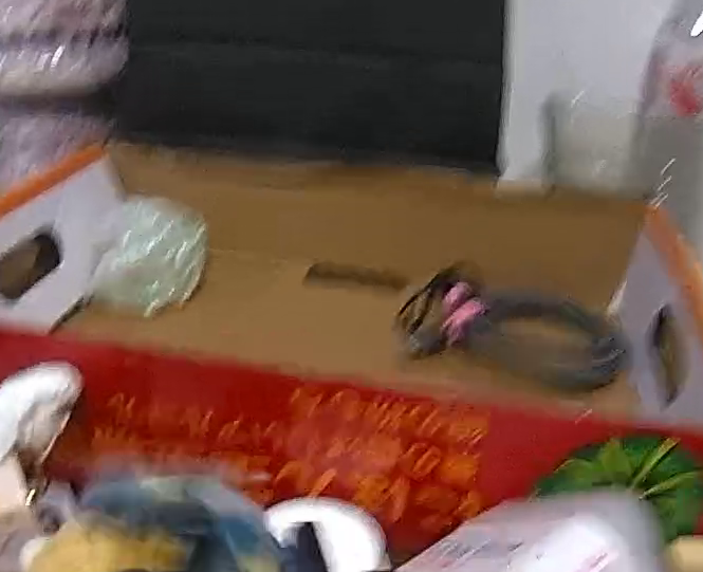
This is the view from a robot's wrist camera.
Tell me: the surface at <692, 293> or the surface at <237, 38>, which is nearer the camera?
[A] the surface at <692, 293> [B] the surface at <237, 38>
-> [A]
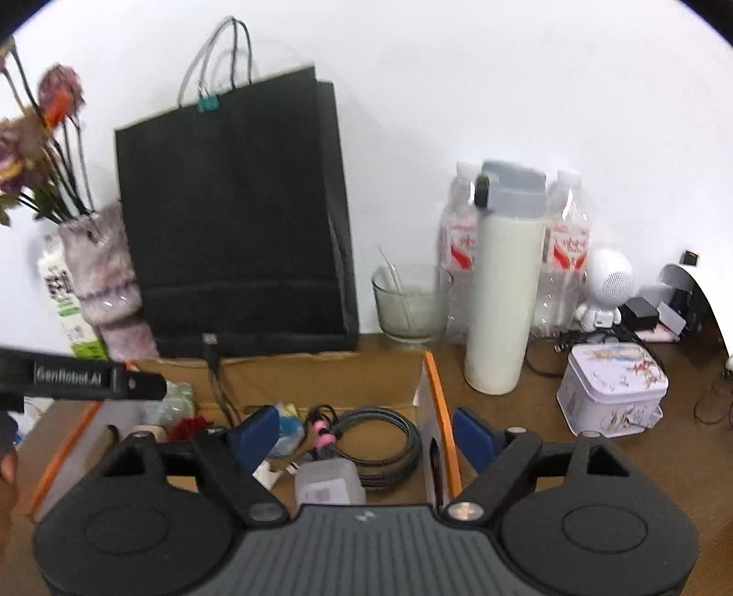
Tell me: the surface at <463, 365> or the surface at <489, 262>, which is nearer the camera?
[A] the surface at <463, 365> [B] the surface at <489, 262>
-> [B]
